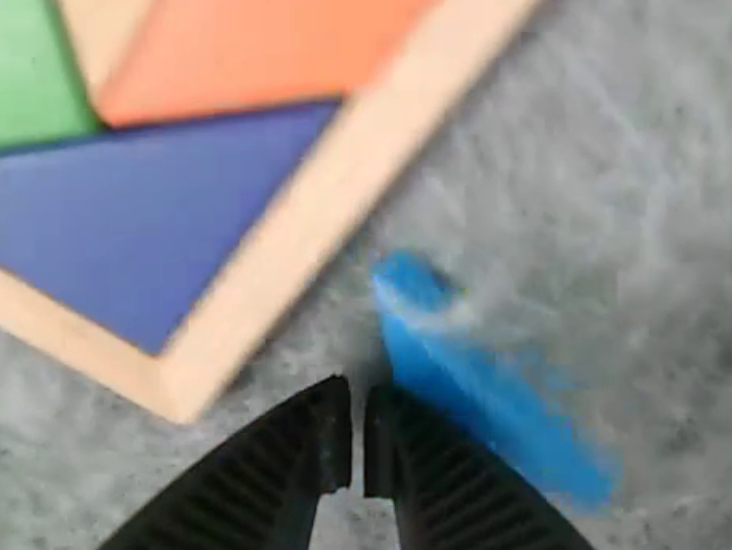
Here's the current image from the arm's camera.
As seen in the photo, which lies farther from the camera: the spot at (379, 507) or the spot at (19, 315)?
the spot at (379, 507)

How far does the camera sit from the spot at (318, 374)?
about 13 centimeters

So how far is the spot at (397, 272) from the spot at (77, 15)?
about 6 centimeters

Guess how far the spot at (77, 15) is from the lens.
about 10 centimeters

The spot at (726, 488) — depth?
about 13 centimeters

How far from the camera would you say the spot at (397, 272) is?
about 12 centimeters

